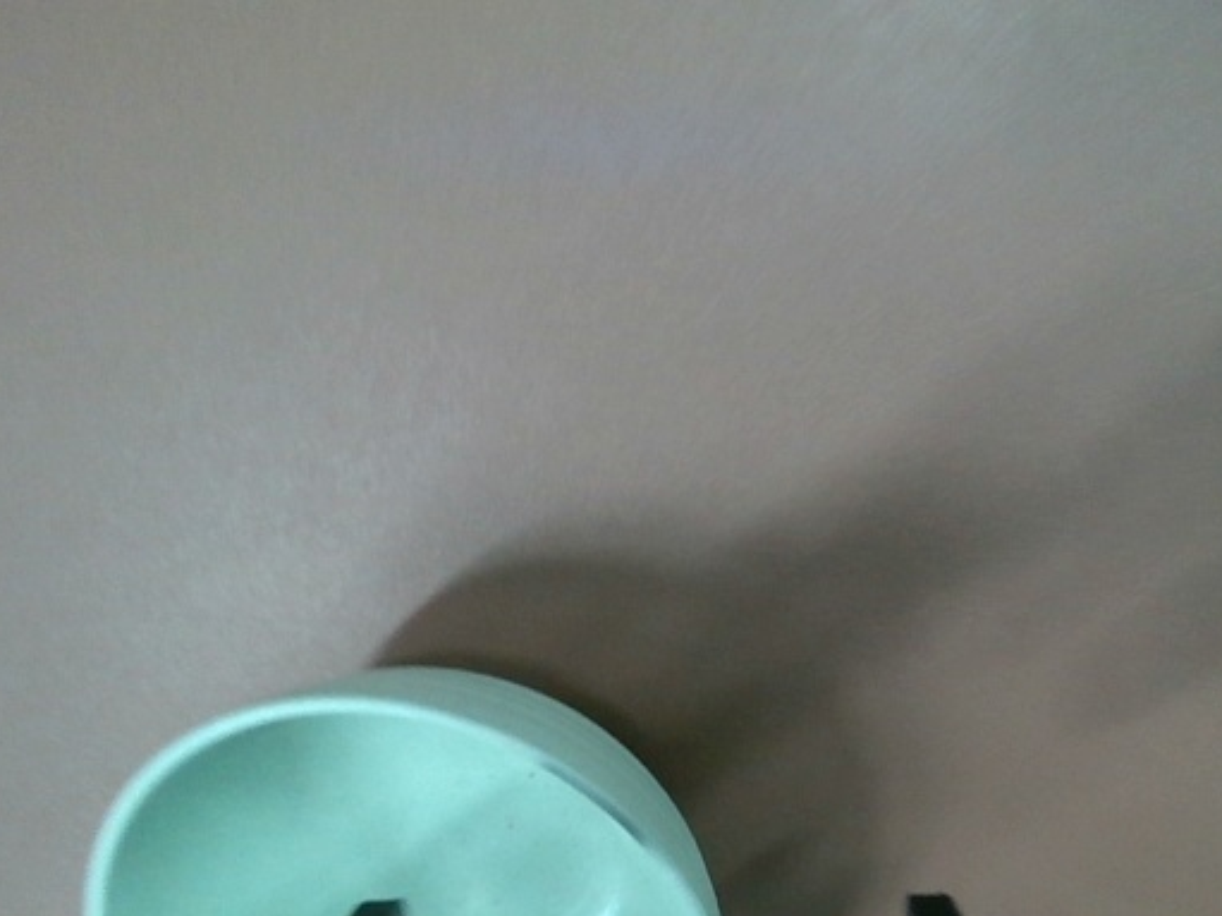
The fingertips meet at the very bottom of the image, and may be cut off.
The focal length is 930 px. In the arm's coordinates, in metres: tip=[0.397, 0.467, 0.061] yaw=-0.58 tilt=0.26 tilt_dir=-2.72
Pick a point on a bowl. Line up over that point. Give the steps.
Bowl: pixel (431, 883)
Going straight down, the gripper lands at: (682, 833)
Offset right in the image ≈ -0.067 m
Offset up in the image ≈ -0.035 m
Image right, in the arm's axes = (cos(yaw), sin(yaw)) = (cos(-0.58), sin(-0.58)) = (0.836, -0.548)
Image up, in the arm's axes = (-sin(yaw), cos(yaw)) = (0.548, 0.836)
Move = offset right × image right + offset up × image up = -0.067 × (0.836, -0.548) + (-0.035) × (0.548, 0.836) = (-0.075, 0.007) m
Goal = tip + move = (0.397, 0.467) + (-0.075, 0.007) = (0.322, 0.474) m
Distance to move = √((-0.075)² + 0.007²) = 0.075 m
Lined up to begin with (within 0.02 m)? 0.075 ≥ 0.02, so no
